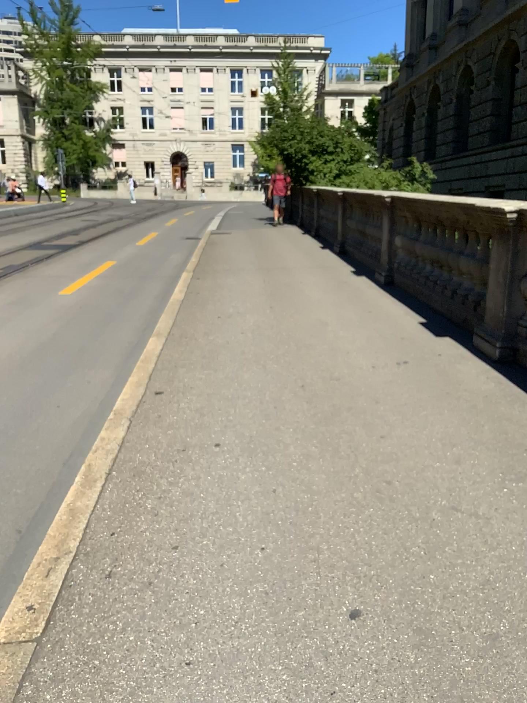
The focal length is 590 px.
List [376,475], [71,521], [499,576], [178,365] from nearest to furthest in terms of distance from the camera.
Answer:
[499,576]
[71,521]
[376,475]
[178,365]

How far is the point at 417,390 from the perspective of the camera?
12.3 ft

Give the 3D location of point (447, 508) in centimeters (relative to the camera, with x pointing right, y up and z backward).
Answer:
(75, -65, -242)

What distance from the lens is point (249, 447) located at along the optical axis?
303 cm

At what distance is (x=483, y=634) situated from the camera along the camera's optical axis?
5.80 feet

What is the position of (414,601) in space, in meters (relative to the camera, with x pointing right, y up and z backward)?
(0.49, -0.82, -1.91)

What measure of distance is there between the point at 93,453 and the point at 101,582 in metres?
1.02

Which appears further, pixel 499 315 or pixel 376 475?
pixel 499 315

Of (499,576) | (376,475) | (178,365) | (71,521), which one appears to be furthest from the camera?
(178,365)

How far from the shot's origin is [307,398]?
12.0 ft

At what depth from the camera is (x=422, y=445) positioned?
2994 mm

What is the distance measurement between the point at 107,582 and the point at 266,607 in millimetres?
571

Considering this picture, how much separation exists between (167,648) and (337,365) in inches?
108

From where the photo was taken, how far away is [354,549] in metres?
2.19

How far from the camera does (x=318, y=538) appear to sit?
89.3 inches

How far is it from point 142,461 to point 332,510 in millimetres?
1004

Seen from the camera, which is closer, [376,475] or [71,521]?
[71,521]

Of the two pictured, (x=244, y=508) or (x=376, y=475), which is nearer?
(x=244, y=508)

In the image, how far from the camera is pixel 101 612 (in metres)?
1.91

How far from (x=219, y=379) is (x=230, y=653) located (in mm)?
2404

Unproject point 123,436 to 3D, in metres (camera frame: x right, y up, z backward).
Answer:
(-0.77, -0.47, -3.20)

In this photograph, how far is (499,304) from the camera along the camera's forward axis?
14.3 feet

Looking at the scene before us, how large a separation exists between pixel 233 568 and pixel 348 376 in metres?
2.14
